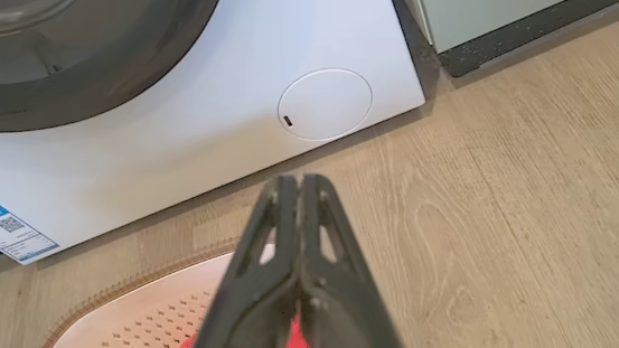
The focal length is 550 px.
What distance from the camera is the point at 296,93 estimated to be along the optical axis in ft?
2.060

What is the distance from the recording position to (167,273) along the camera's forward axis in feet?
1.704

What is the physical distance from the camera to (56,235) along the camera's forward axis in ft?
2.468

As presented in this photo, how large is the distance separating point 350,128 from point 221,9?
0.786 feet

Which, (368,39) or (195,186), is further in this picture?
(195,186)

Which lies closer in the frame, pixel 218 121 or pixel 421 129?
pixel 218 121

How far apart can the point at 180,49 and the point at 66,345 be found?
11.59 inches

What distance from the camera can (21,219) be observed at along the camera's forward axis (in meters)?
0.715

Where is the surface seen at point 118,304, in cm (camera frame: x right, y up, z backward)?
(-18.0, -12.2, -52.9)

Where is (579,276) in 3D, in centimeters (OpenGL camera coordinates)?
(24.8, -9.4, -53.0)

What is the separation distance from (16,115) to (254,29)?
10.09 inches

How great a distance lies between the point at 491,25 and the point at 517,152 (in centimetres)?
14.9

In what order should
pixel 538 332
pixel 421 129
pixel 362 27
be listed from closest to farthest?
pixel 538 332, pixel 362 27, pixel 421 129

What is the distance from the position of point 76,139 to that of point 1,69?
124mm

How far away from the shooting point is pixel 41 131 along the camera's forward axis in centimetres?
60.6

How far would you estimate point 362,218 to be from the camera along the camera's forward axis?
66.1cm

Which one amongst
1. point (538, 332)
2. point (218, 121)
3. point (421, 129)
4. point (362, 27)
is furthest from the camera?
point (421, 129)

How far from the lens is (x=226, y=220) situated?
0.731 m

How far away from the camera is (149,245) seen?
2.482 feet

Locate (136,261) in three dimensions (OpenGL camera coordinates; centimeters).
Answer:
(-23.3, -11.6, -74.9)

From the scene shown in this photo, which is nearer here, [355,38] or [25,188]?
[355,38]

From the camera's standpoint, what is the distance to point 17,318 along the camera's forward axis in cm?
77.8

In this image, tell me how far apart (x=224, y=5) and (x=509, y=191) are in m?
0.360
